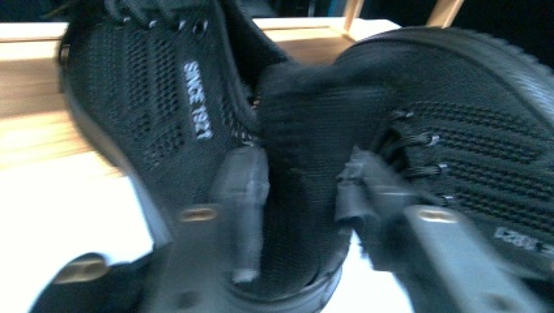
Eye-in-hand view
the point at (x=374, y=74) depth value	19.0 centimeters
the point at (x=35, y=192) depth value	15.6 centimeters
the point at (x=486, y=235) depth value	14.6 centimeters
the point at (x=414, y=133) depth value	16.6 centimeters
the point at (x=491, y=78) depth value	15.8 centimeters
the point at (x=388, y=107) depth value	18.3 centimeters
